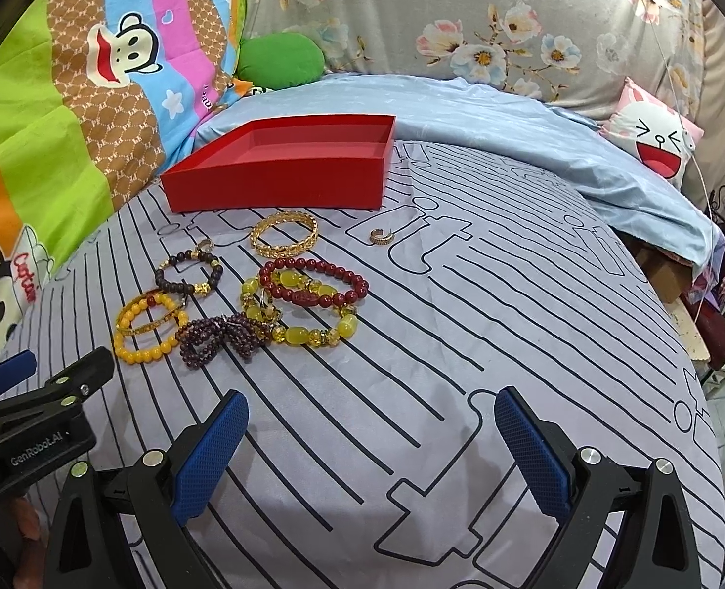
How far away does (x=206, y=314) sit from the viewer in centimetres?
18.9

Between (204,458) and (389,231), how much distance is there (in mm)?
216

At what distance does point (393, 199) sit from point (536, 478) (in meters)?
0.274

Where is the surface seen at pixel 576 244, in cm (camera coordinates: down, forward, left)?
(-5.2, 24.7, -21.1)

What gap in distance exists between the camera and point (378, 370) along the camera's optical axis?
15.8 cm

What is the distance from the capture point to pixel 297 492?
0.361ft

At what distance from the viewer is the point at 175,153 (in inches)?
18.35

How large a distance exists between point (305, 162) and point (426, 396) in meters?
0.212

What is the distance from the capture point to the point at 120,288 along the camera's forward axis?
209mm

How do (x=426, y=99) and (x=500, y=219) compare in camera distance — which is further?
(x=426, y=99)

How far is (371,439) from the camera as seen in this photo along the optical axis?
130mm

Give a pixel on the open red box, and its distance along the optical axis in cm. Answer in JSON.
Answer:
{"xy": [277, 181], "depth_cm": 26.4}

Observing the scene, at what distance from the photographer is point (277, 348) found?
0.169 meters

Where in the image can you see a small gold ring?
(381, 236)

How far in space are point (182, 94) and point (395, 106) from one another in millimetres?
441

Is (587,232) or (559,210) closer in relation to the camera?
(587,232)

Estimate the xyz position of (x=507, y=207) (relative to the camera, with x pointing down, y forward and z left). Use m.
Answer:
(-0.094, 0.293, -0.154)

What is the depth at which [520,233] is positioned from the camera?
0.255 m
